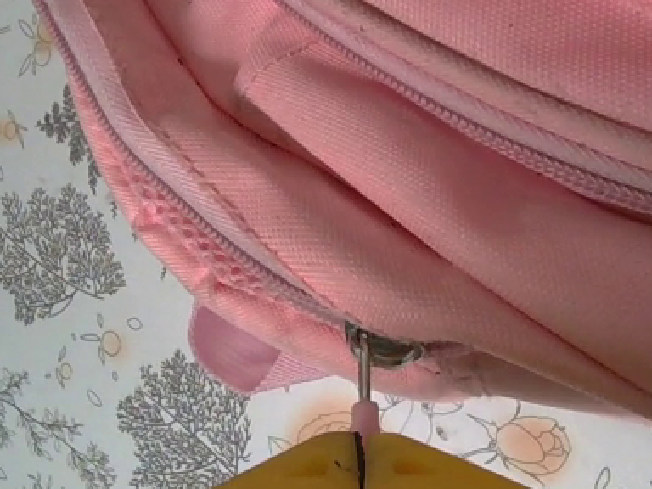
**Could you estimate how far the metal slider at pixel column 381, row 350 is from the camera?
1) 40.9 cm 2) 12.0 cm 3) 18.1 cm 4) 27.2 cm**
2

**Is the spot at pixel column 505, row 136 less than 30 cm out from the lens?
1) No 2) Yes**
2

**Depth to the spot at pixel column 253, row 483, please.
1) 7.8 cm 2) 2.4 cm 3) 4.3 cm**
1

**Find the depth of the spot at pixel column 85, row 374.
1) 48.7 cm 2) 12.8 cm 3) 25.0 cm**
3

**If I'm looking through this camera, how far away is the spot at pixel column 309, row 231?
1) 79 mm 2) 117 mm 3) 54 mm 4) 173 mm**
2

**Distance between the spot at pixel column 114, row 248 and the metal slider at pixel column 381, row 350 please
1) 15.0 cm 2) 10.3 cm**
1

